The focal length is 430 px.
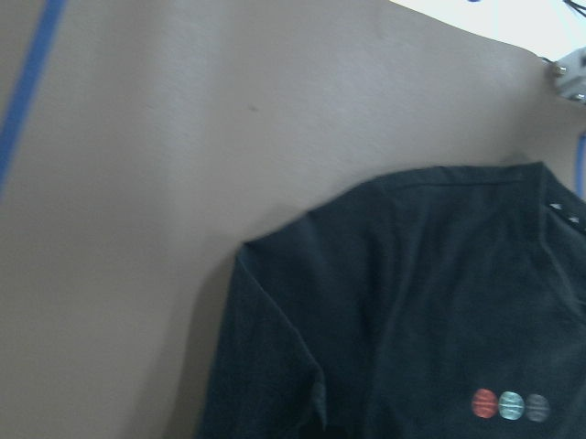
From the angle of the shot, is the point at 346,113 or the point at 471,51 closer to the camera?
the point at 346,113

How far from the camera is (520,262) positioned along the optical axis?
309 millimetres

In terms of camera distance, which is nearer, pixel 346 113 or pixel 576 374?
pixel 346 113

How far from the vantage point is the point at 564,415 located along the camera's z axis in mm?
300

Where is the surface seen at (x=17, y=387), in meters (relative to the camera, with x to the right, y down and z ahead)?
(-0.128, 0.077, 0.197)

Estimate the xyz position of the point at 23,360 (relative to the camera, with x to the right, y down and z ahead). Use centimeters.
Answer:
(-12.7, 6.5, 19.9)

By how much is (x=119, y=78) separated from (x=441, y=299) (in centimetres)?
24.0

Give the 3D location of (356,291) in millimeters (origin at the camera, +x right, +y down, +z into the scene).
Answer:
(39, 43, 261)

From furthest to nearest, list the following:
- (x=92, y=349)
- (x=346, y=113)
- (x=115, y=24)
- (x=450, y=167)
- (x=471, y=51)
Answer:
(x=471, y=51)
(x=450, y=167)
(x=346, y=113)
(x=115, y=24)
(x=92, y=349)

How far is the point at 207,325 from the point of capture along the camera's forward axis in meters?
0.231

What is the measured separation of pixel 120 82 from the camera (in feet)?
0.782

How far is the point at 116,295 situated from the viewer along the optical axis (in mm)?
218

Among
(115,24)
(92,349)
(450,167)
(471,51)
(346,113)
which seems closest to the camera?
(92,349)

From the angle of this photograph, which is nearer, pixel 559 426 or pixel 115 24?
pixel 115 24

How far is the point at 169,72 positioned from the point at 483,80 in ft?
0.782

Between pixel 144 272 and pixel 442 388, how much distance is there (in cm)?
19.6

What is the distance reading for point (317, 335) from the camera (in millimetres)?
248

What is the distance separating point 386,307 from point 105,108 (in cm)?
20.1

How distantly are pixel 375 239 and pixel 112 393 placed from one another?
6.76 inches

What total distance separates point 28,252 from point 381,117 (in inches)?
8.93

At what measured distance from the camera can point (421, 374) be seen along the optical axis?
10.47 inches

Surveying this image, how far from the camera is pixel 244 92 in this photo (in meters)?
0.263

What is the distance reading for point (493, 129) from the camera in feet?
1.078
